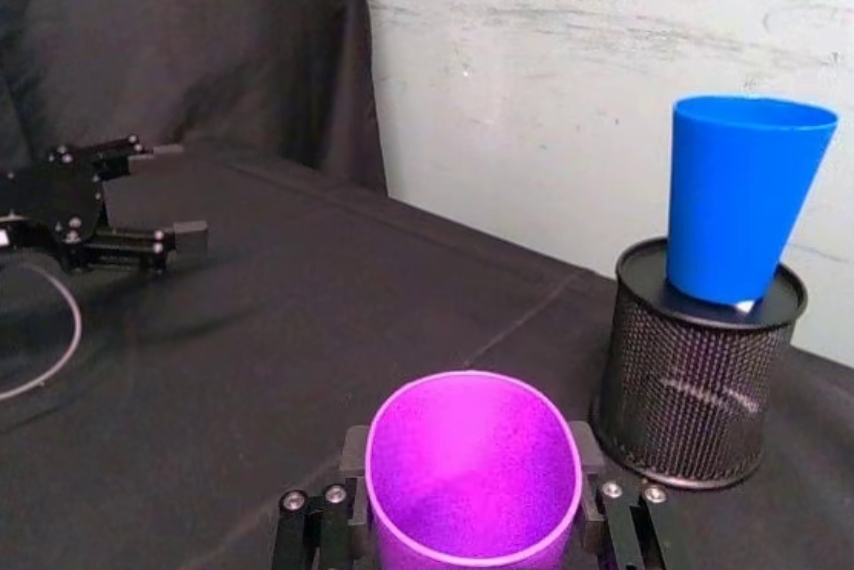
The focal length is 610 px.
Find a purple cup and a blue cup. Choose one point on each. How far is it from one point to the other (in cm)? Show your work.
Purple cup: at (469, 484), depth ≈ 17.2 cm
Blue cup: at (742, 198), depth ≈ 24.2 cm
Difference in the image plane ≈ 14.5 cm
Depth difference = 24.2 − 17.2 = 7.0 cm
Total distance = √(difference in the image plane² + depth difference²) = √(14.5² + 7.0²) = 16.1 cm
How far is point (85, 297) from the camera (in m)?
0.47
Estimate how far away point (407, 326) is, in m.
0.43
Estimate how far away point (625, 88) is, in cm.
70.4
